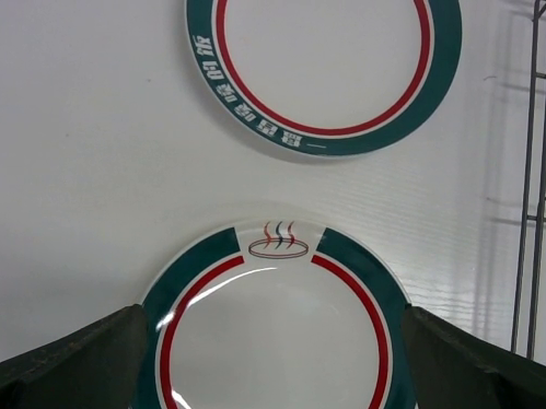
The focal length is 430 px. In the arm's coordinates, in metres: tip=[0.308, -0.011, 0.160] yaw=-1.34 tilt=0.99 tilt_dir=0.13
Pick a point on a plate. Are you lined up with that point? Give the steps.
Plate: at (326, 77)
Spot straight below the gripper: (249, 313)
Offset right in the image ≈ 0.055 m
Offset up in the image ≈ 0.171 m
Image right, in the arm's axes = (cos(yaw), sin(yaw)) = (cos(-1.34), sin(-1.34)) = (0.229, -0.973)
Image up, in the arm's axes = (-sin(yaw), cos(yaw)) = (0.973, 0.229)
Move = offset right × image right + offset up × image up = 0.055 × (0.229, -0.973) + 0.171 × (0.973, 0.229) = (0.179, -0.014) m
Goal = tip + move = (0.308, -0.011) + (0.179, -0.014) = (0.487, -0.025) m
Distance to move = √(0.179² + (-0.014)²) = 0.180 m
Lined up (within 0.02 m)? 0.180 ≥ 0.02, so no
